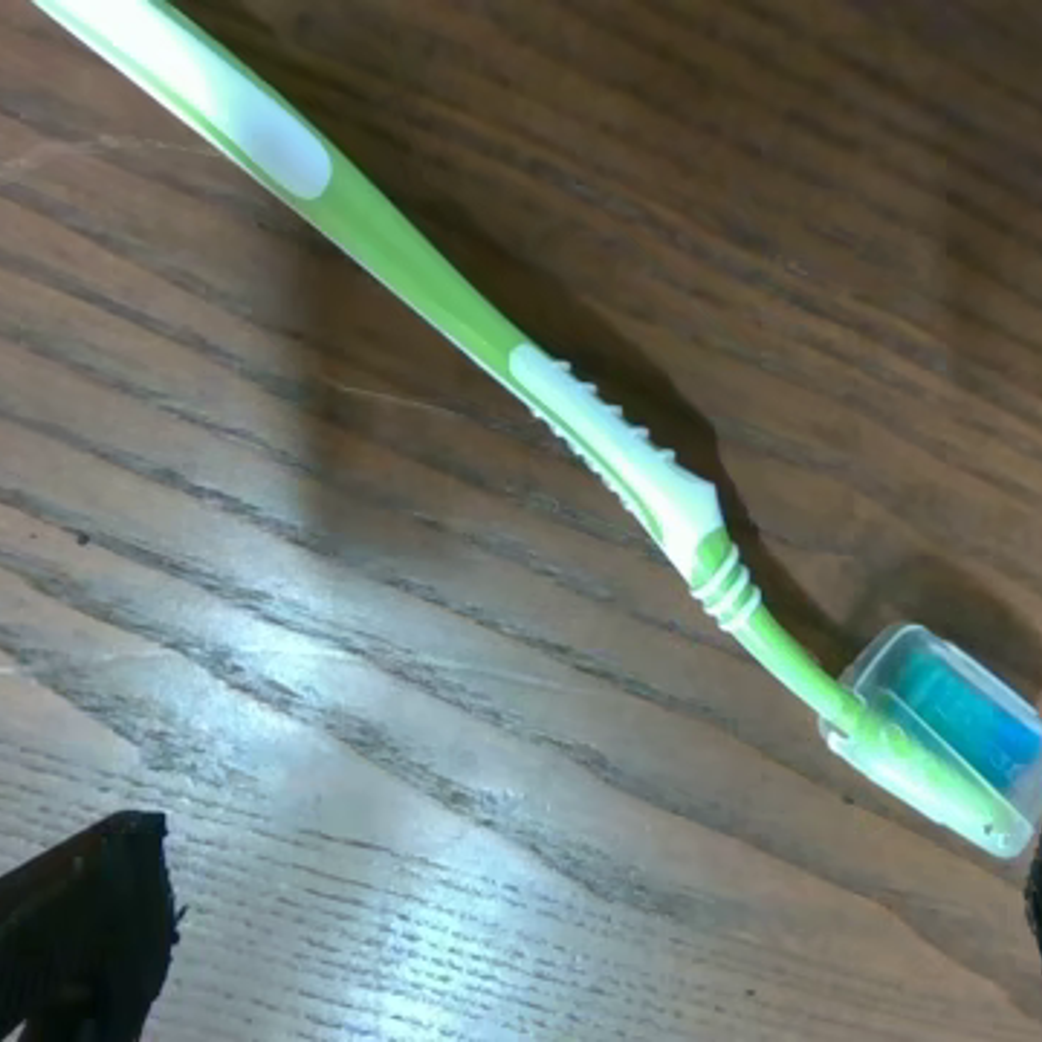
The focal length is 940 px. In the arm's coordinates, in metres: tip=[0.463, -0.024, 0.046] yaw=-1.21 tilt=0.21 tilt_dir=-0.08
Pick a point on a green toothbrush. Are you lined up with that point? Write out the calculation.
Green toothbrush: at (154, 44)
Going straight down, the gripper lands at: (546, 643)
Offset right in the image ≈ -0.050 m
Offset up in the image ≈ 0.084 m
Image right, in the arm's axes = (cos(yaw), sin(yaw)) = (cos(-1.21), sin(-1.21)) = (0.353, -0.936)
Image up, in the arm's axes = (-sin(yaw), cos(yaw)) = (0.936, 0.353)
Move = offset right * image right + offset up * image up = -0.050 * (0.353, -0.936) + 0.084 * (0.936, 0.353) = (0.061, 0.076) m
Goal = tip + move = (0.463, -0.024) + (0.061, 0.076) = (0.524, 0.052) m
Distance to move = sqrt(0.061^2 + 0.076^2) = 0.097 m
Lined up (within 0.02 m)? 0.097 >= 0.02, so no
